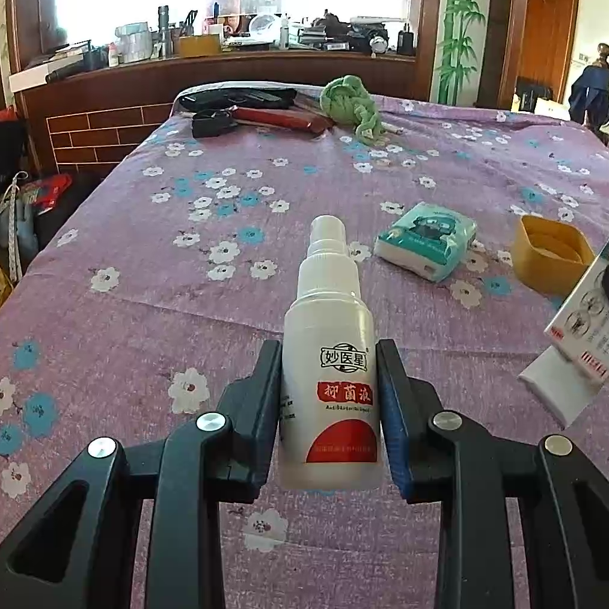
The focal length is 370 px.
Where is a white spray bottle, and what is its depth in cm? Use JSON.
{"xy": [330, 396], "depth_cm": 9.5}
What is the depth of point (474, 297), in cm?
23.7
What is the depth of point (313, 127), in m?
0.488
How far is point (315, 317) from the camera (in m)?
0.110
